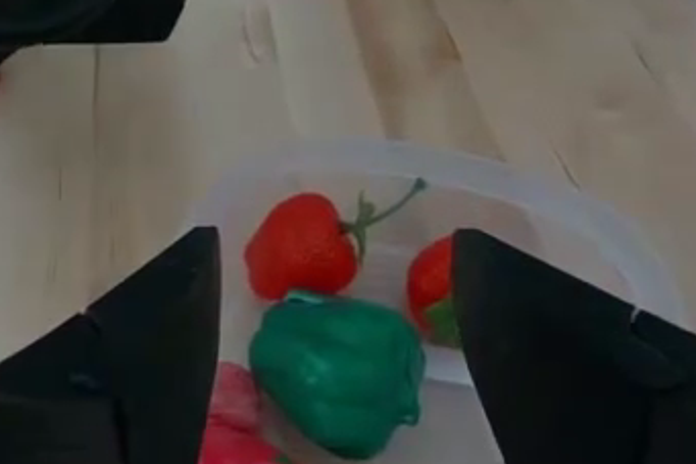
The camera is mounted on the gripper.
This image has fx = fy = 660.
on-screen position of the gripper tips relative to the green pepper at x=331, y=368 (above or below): above
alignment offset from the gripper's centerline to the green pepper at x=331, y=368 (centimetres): right 0.6; down 7.2
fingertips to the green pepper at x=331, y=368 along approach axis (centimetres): 6.5
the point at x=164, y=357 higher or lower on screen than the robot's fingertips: lower
